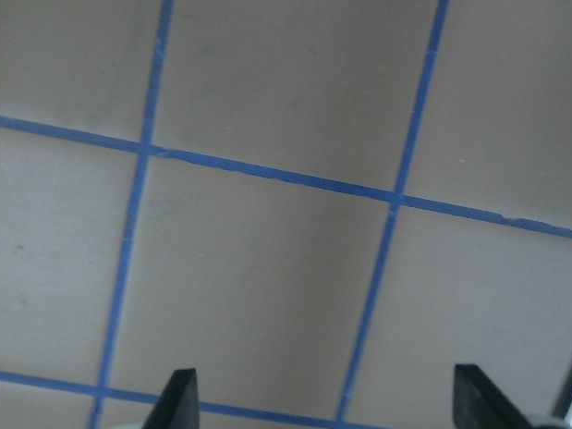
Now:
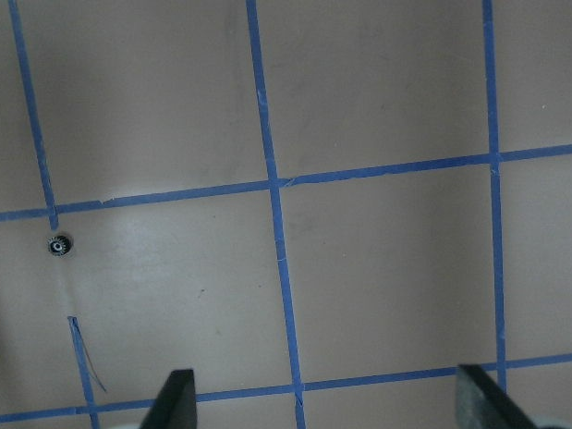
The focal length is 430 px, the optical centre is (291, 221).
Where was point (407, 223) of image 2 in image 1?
[283, 241]
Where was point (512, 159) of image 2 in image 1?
[414, 206]
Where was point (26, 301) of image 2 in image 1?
out of view
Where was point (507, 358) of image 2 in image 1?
[346, 419]
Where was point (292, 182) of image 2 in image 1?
[167, 154]
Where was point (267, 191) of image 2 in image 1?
[134, 155]
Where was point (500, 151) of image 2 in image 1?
[404, 193]
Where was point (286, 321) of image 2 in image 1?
[113, 312]
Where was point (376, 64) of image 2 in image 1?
[300, 54]
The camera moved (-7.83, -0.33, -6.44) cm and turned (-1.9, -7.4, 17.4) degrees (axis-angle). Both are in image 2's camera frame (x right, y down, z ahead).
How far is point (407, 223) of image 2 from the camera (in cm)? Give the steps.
Match in image 1: (283, 241)
Lens distortion: small
Corrected for the turn = (283, 241) rotated by (1.9, 7.4, -17.4) degrees = (342, 220)
Disparity in x = 342 - 407 = -65 px
Pixels from centre = 342 - 291 = 51 px
Depth = (focal length * move right - pixels from centre * move ahead) / disparity = (430 * (-7.83) - 51 * (-6.44)) / (-65) = (-3366.9 - (-328.44)) / (-65) = -3038.46 / (-65) = 46.7 cm
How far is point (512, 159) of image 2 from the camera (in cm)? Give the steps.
Match in image 1: (414, 206)
Lens distortion: small
Corrected for the turn = (414, 206) rotated by (1.9, 7.4, -17.4) degrees = (463, 144)
Disparity in x = 463 - 512 = -49 px
Pixels from centre = 463 - 291 = 172 px
Depth = (focal length * move right - pixels from centre * move ahead) / disparity = (430 * (-7.83) - 172 * (-6.44)) / (-49) = (-3366.9 - (-1107.68)) / (-49) = -2259.22 / (-49) = 46.1 cm
